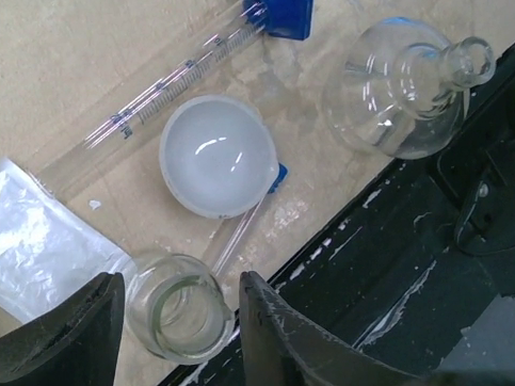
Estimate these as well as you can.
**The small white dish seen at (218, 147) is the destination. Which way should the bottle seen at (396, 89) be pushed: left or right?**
Left

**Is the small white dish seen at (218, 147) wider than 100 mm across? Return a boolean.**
False

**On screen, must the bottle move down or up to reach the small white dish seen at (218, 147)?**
Down

